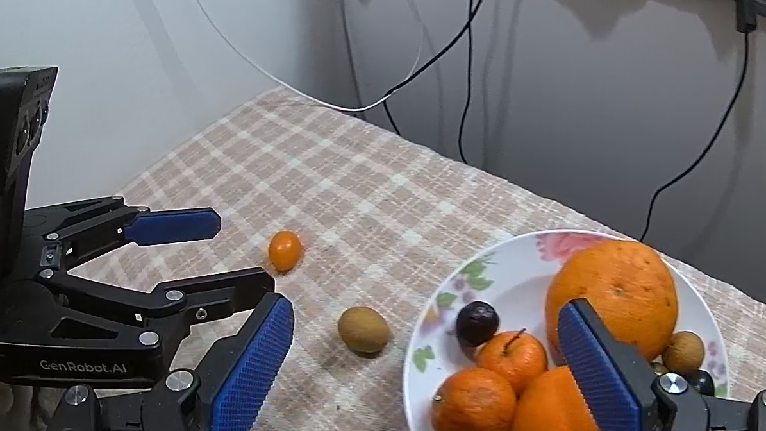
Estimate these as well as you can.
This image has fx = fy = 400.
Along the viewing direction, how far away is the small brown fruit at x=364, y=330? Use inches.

about 8.2 inches

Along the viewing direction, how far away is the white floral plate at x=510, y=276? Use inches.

about 8.8 inches

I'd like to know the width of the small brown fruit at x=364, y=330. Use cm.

about 3.0 centimetres

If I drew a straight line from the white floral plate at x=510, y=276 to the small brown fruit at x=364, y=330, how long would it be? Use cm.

about 9.0 centimetres

